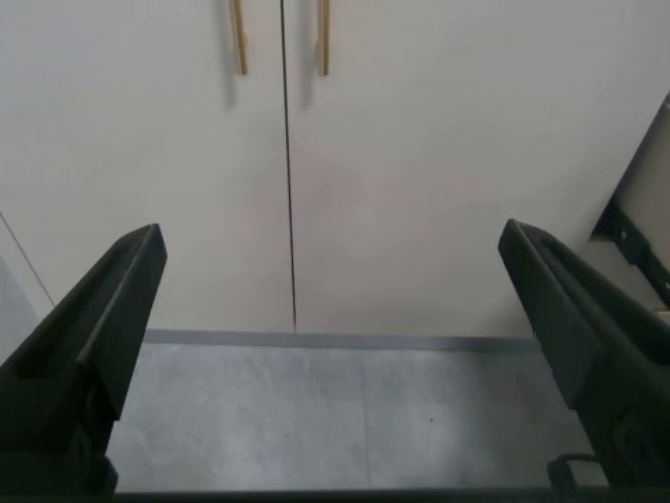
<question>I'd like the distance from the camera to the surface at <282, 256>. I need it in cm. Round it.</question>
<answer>64 cm</answer>
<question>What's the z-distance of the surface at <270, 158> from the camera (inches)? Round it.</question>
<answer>21 in</answer>
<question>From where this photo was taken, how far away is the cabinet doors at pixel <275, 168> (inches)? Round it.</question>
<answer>21 in</answer>
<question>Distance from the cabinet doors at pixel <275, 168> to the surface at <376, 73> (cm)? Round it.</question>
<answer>16 cm</answer>
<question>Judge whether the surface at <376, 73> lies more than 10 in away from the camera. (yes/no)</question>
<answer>yes</answer>
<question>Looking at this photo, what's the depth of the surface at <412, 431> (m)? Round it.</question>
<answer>0.76 m</answer>
